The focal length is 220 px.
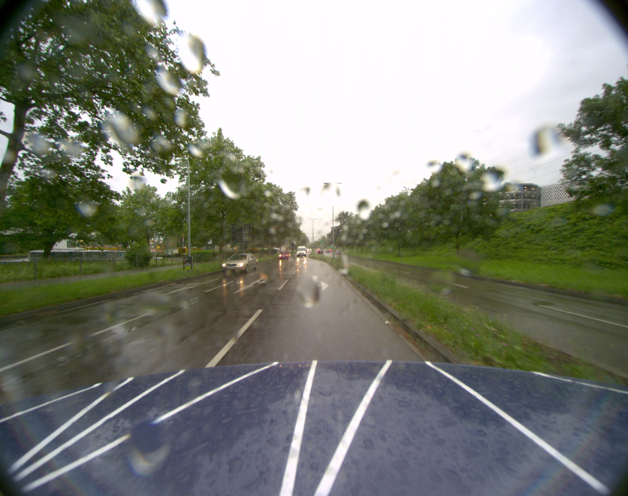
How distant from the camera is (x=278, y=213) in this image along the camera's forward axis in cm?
4136

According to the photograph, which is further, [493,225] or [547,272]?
[493,225]

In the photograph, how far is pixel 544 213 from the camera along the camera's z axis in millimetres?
23324

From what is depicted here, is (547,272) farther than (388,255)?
No

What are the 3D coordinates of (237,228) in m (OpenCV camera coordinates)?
(-10.22, -2.91, 28.99)

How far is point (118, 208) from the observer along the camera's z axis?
38.7 ft

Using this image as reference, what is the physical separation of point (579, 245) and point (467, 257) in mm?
8315

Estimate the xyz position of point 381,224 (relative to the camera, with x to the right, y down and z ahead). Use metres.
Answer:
(10.82, -4.19, 35.92)

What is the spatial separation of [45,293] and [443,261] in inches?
1123

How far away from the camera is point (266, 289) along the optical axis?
9.70 m

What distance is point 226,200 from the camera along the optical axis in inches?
772

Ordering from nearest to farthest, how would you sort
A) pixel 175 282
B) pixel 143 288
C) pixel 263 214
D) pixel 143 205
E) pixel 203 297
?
1. pixel 203 297
2. pixel 143 288
3. pixel 175 282
4. pixel 263 214
5. pixel 143 205

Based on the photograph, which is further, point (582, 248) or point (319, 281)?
point (582, 248)

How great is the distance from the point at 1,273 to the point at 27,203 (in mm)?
9179

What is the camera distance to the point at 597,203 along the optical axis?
8.75 metres

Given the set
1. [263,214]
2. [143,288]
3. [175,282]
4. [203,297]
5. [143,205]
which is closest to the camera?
[203,297]

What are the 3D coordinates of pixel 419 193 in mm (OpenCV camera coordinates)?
(10055, -5483, 21164)

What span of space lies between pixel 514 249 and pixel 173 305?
27.3 metres

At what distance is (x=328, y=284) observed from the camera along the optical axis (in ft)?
34.2

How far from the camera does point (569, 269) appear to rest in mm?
13157

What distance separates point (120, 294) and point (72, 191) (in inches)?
233

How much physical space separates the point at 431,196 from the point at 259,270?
57.4ft

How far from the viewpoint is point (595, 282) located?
9537 millimetres
